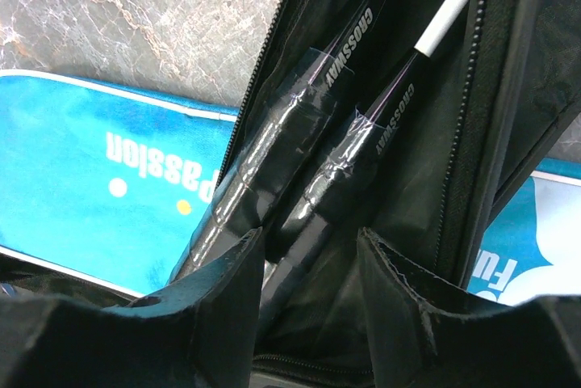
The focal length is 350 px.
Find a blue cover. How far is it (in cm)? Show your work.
Location: (98, 161)
Endpoints: (71, 272), (108, 87)
Span in the image = √((108 - 71)² + (272 - 87)²) = 189 px
Physical span ≈ 10.5 cm
Distance = focal length × physical span / span in the image = 350 × 10.5 / 189 = 19.4 cm
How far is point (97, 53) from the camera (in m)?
0.19
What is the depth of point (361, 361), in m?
0.17
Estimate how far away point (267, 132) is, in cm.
12.5
